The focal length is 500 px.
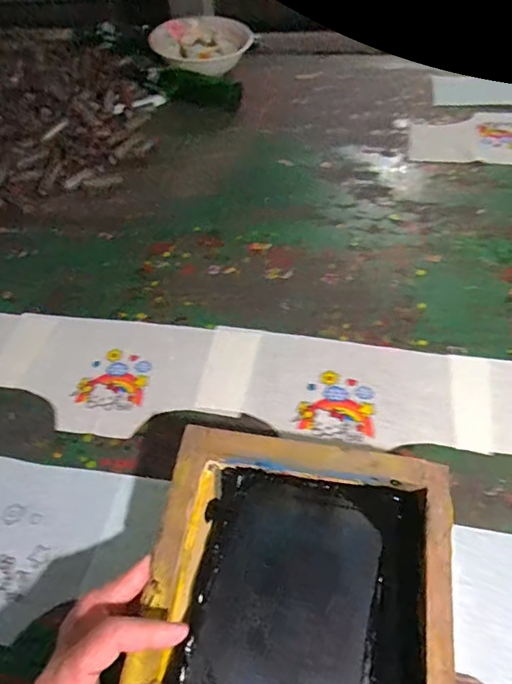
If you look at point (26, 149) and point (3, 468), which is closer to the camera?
point (3, 468)

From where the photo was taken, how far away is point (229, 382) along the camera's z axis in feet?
1.811

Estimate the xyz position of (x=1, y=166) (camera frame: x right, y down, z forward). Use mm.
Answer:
(-396, -272, 778)

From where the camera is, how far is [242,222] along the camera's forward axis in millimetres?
707

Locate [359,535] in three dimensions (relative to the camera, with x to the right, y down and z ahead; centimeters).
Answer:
(8.8, 16.5, 42.7)

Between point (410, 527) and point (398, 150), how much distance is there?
60.1 centimetres

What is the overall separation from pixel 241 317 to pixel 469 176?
42.2 cm

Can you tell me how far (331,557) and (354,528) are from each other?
0.031 m

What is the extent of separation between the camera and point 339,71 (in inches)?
38.71

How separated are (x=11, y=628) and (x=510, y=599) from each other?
0.414 metres

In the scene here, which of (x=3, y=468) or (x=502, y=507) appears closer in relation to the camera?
(x=502, y=507)

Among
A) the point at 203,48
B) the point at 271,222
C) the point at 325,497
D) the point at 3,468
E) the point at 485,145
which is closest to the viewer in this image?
the point at 325,497

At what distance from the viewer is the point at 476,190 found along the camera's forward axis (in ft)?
2.362

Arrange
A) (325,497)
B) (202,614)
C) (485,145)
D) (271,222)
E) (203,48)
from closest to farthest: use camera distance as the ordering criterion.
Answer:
(202,614)
(325,497)
(271,222)
(485,145)
(203,48)

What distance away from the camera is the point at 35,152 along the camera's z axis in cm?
80.2

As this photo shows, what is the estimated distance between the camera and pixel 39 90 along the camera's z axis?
2.775 feet

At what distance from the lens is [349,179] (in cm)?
75.6

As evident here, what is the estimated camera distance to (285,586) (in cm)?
41.3

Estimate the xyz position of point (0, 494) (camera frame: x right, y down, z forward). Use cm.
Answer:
(-24.9, 14.8, 48.8)

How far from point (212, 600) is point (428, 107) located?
2.773ft

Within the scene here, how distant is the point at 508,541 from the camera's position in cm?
43.5

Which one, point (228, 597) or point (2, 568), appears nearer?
point (228, 597)

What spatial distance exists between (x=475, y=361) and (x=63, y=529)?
448 millimetres
